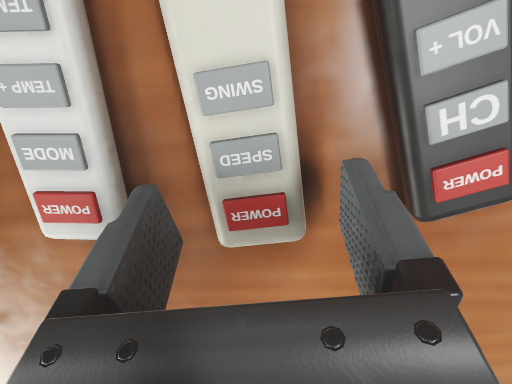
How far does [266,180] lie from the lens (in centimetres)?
14.2

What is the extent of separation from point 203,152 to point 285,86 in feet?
0.157

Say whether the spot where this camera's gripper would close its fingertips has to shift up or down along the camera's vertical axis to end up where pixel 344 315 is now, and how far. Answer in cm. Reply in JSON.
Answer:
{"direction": "down", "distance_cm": 2.0}

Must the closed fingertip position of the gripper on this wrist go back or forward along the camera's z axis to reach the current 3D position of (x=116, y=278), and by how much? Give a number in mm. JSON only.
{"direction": "back", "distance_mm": 42}

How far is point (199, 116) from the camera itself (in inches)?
5.12

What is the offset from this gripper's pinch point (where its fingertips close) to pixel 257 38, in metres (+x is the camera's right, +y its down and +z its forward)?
(0.002, -0.067, -0.015)

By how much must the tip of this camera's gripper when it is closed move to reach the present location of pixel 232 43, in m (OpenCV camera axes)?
(-0.008, -0.066, -0.014)

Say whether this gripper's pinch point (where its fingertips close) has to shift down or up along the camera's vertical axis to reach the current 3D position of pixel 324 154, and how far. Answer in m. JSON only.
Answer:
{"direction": "up", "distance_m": 0.026}

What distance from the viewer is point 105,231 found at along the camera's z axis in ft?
0.340

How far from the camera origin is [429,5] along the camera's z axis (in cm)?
10.9

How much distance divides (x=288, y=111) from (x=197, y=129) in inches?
1.66

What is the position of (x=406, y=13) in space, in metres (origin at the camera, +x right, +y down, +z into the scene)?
(0.057, -0.068, 0.110)

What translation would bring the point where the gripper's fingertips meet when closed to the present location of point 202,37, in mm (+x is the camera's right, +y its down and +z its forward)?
(-20, -68, -14)

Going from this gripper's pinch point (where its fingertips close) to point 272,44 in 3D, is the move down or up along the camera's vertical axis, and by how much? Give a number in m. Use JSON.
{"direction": "up", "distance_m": 0.065}

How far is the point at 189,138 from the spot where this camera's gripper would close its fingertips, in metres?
0.053

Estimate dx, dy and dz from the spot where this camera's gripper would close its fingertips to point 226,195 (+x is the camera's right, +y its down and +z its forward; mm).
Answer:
(-14, -4, 15)

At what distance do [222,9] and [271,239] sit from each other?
0.354 feet

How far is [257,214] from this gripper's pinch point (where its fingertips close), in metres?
0.016

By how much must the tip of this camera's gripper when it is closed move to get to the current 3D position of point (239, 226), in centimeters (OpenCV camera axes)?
(-0.7, 1.2, 1.9)

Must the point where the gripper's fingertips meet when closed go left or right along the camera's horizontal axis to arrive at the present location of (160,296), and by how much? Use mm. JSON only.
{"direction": "left", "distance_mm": 36}
